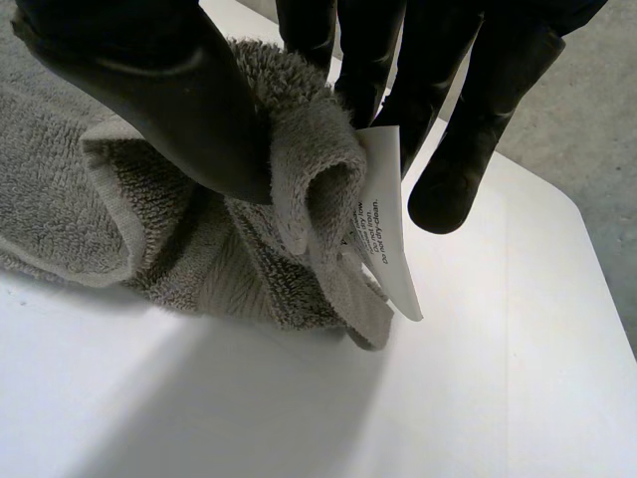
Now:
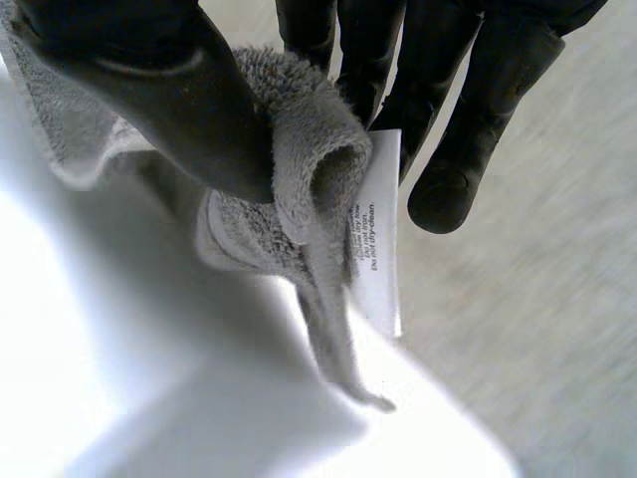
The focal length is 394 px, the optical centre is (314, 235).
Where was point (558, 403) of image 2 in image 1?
[613, 126]
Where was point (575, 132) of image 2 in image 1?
out of view
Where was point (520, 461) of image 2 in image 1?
[575, 196]
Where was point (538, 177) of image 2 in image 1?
out of view
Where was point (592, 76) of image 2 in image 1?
out of view
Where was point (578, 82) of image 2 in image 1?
out of view
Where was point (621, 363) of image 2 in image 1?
out of view
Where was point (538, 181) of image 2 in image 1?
out of view
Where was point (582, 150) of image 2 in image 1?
out of view
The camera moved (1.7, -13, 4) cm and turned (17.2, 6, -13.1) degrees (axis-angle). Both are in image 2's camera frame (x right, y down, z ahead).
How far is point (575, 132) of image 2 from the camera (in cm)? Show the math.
In image 1: out of view, so can't triangulate
Depth ≈ 50.8 cm
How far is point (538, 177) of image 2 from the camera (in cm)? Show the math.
In image 1: out of view, so can't triangulate
Depth ≈ 53.0 cm
